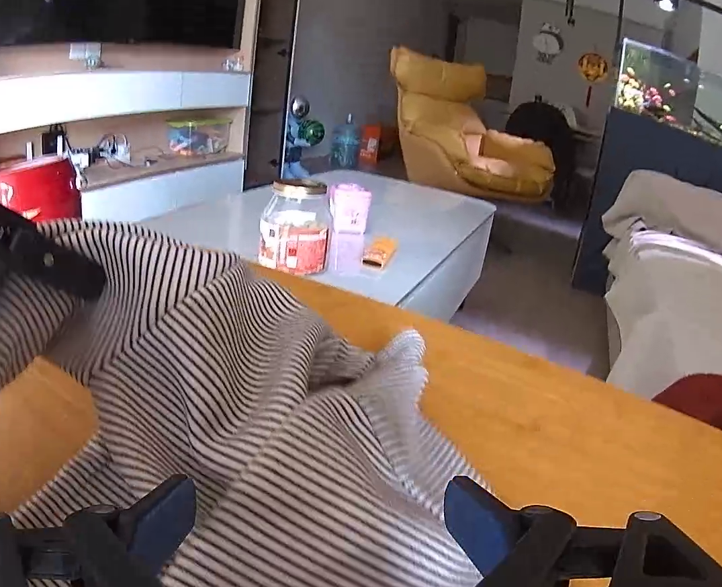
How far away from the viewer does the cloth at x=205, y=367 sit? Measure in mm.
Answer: 197 millimeters.
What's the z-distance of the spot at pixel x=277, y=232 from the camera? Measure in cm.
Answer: 77 centimeters.
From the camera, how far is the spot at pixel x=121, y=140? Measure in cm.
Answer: 233 centimeters.
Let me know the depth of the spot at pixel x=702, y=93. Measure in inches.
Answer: 71 inches.
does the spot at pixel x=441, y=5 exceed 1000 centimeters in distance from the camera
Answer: No.
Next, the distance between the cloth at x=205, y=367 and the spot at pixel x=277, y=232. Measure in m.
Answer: 0.59 meters.
